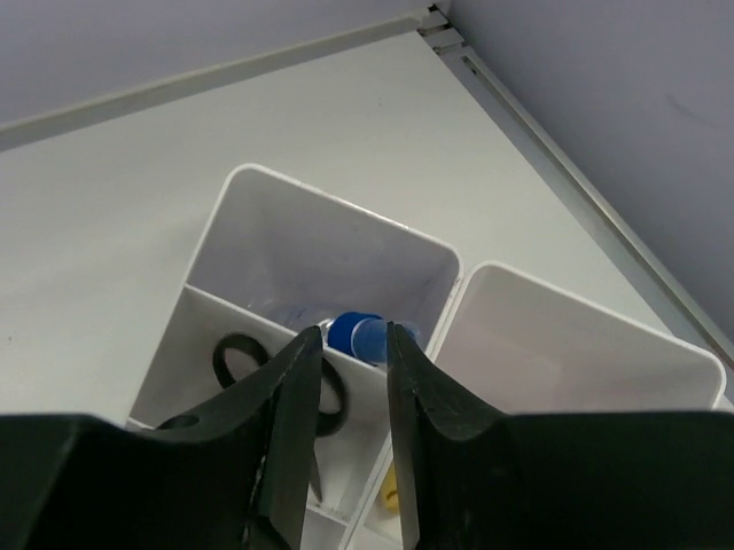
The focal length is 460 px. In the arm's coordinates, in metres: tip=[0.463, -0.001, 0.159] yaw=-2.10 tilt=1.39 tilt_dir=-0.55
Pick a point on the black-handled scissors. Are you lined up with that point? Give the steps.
Black-handled scissors: at (246, 344)
Where the gripper would land if lowered straight down: (351, 358)
Gap right in the image ~ -0.042 m
Gap up in the image ~ 0.010 m
Image right, in the arm's axes = (cos(yaw), sin(yaw)) = (cos(-2.10), sin(-2.10)) = (-0.505, -0.863)
Image up, in the arm's axes = (-sin(yaw), cos(yaw)) = (0.863, -0.505)
Move = gap right * image right + gap up * image up = -0.042 * (-0.505, -0.863) + 0.010 * (0.863, -0.505) = (0.030, 0.031) m
Goal = tip + move = (0.463, -0.001) + (0.030, 0.031) = (0.493, 0.030) m
Length of the move = sqrt(0.030**2 + 0.031**2) = 0.043 m
Lined up (within 0.02 m)? 0.043 >= 0.02, so no
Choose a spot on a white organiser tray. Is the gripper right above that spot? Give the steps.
White organiser tray: at (281, 241)
Where the gripper would land if lowered straight down: (351, 358)
Gap right in the image ~ -0.031 m
Gap up in the image ~ 0.056 m
Image right, in the arm's axes = (cos(yaw), sin(yaw)) = (cos(-2.10), sin(-2.10)) = (-0.505, -0.863)
Image up, in the arm's axes = (-sin(yaw), cos(yaw)) = (0.863, -0.505)
Move = gap right * image right + gap up * image up = -0.031 * (-0.505, -0.863) + 0.056 * (0.863, -0.505) = (0.064, -0.002) m
Goal = tip + move = (0.463, -0.001) + (0.064, -0.002) = (0.527, -0.003) m
Length of the move = sqrt(0.064**2 + (-0.002)**2) = 0.064 m
Lined up (within 0.02 m)? 0.064 >= 0.02, so no
